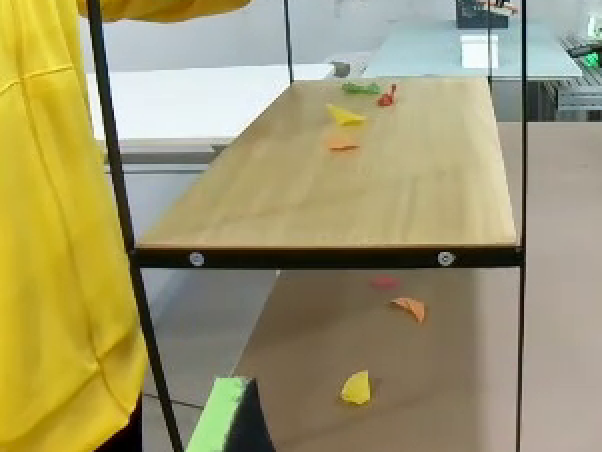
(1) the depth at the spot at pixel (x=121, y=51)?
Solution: About 2.224 m.
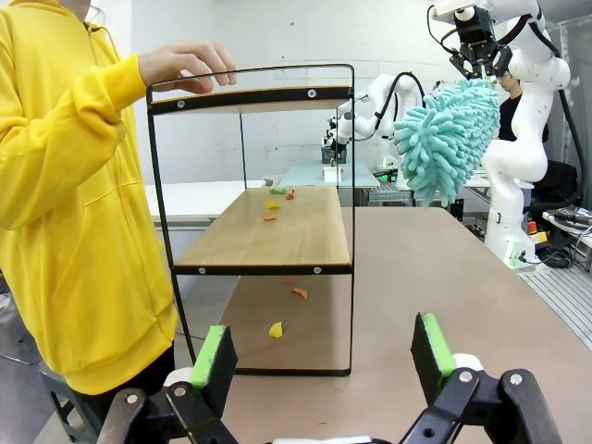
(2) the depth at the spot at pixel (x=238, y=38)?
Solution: About 3.131 m.
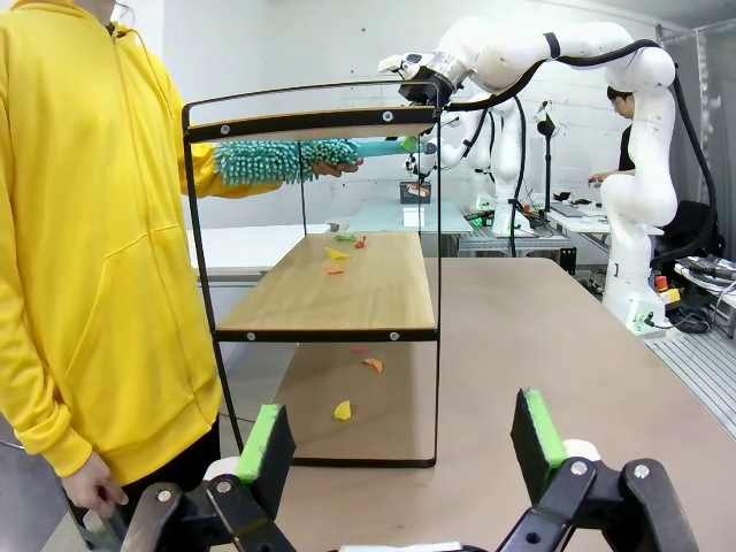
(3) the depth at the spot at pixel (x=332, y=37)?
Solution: About 3.099 m.
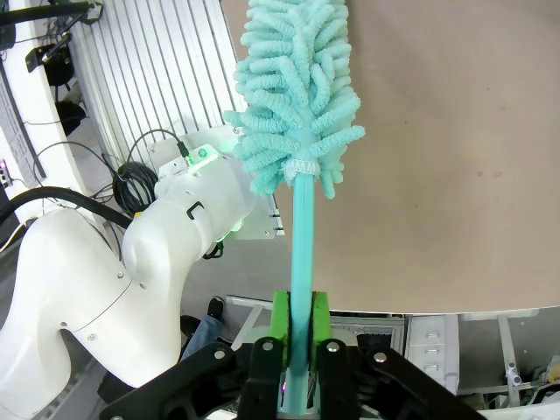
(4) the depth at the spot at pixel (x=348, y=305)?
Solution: About 0.489 m.
